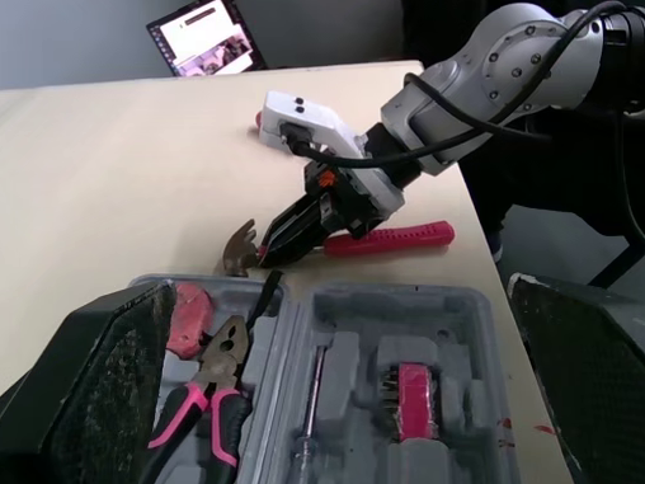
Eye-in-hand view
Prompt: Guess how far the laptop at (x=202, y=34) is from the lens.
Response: About 1080mm.

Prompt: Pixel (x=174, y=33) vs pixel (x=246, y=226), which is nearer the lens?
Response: The nearer one is pixel (x=246, y=226).

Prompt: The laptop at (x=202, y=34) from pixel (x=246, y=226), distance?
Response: It's about 828mm.

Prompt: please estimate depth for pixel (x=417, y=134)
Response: 313mm, roughly.

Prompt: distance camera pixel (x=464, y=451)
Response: Estimated at 245mm.

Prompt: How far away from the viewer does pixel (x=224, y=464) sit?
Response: Roughly 238mm.

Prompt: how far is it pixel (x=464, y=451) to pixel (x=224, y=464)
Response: About 116mm, straight-line.

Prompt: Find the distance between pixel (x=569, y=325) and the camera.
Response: Roughly 84mm.

